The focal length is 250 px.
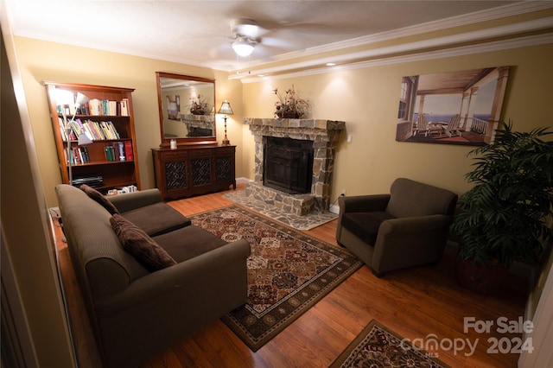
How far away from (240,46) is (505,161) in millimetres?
2937

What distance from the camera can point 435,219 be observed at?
2.47 meters

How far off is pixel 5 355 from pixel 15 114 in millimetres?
673

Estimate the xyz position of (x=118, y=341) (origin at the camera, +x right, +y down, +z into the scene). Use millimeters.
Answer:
(-852, 852, 1346)

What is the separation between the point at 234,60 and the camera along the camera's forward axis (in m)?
4.67

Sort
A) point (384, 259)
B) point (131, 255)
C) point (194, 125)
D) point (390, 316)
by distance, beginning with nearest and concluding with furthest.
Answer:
point (131, 255)
point (390, 316)
point (384, 259)
point (194, 125)

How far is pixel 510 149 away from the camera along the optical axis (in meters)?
2.04

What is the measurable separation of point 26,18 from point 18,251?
354cm

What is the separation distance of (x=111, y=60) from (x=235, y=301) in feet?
13.6

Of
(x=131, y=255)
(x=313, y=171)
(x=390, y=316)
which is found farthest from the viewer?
(x=313, y=171)

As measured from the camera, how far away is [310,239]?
10.6 feet

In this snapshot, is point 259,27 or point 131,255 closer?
point 131,255

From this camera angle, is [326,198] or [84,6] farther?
[326,198]

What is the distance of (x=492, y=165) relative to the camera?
7.02 feet

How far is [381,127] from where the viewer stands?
3502 millimetres

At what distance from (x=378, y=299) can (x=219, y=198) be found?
336 cm

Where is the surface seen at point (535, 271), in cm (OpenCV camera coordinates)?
(247, 84, 238)

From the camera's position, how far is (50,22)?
291 centimetres

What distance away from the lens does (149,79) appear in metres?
4.31

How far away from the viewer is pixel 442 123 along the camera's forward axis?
2936 millimetres

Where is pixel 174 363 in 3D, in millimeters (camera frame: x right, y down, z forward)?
(-654, 1145, 1591)

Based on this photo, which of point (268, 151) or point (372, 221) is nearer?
point (372, 221)

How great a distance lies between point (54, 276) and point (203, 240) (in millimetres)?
1287
